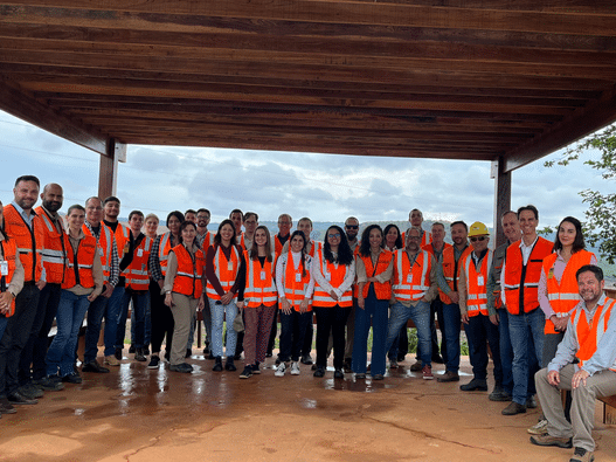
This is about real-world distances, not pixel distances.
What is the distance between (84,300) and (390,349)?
4008 millimetres

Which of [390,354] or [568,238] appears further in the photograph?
[390,354]

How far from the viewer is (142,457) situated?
4.01 m

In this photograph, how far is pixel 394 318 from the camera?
6.96 m

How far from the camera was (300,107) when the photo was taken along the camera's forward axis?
6.99 meters

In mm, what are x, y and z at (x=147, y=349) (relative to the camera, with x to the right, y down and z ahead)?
(-2254, 1669, 8238)

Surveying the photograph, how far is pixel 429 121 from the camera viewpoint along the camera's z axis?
278 inches

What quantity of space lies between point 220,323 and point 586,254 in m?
4.29

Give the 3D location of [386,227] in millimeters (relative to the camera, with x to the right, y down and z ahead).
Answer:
(971, -43, 7024)

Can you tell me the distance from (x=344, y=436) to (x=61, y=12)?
3919 mm

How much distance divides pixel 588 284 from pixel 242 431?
2.94 meters

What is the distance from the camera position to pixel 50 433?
4.60 m

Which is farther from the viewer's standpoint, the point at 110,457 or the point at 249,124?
the point at 249,124

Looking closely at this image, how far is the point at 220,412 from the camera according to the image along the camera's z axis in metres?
5.26

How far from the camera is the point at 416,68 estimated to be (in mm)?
5268

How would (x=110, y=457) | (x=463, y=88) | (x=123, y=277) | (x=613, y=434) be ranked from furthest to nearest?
(x=123, y=277), (x=463, y=88), (x=613, y=434), (x=110, y=457)

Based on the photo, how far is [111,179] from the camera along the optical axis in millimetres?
9101

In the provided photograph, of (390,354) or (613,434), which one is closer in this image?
(613,434)

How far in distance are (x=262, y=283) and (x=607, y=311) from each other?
387 cm

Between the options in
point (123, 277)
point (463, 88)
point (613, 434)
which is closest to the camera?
point (613, 434)

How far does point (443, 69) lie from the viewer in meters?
5.24

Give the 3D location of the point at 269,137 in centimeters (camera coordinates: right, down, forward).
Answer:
(-56, -136, 839)

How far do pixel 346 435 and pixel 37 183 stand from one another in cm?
351
